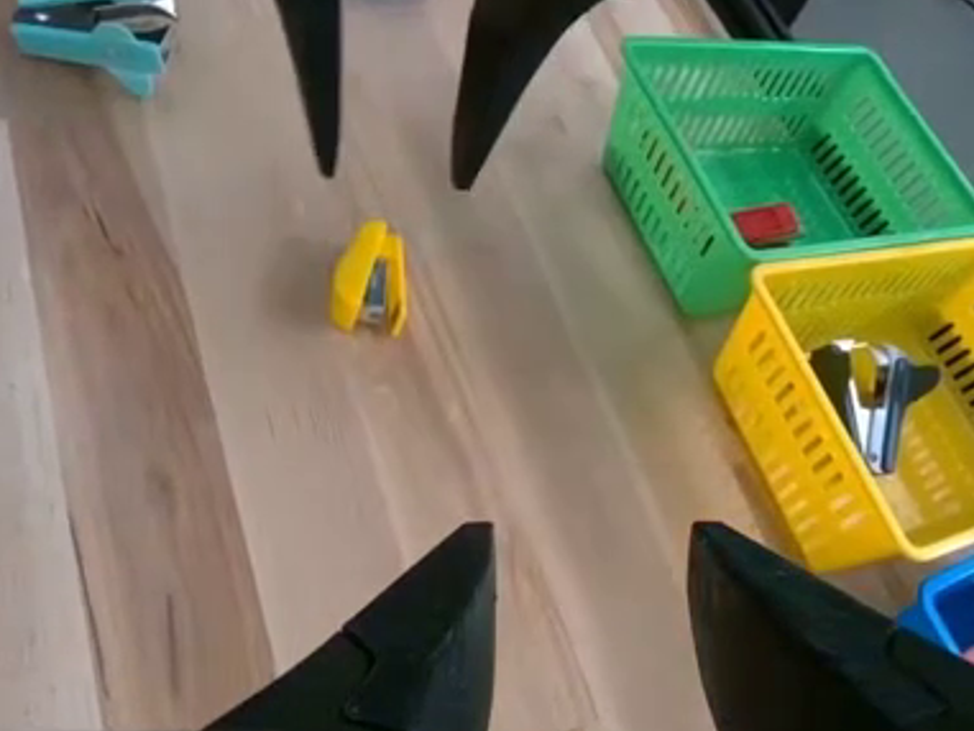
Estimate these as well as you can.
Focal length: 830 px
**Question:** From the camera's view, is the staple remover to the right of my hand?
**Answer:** Yep

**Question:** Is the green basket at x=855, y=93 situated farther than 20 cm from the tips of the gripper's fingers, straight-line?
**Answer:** Yep

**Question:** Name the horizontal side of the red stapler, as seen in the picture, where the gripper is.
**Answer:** Left

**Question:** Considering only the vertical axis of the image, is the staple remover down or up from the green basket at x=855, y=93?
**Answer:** Down

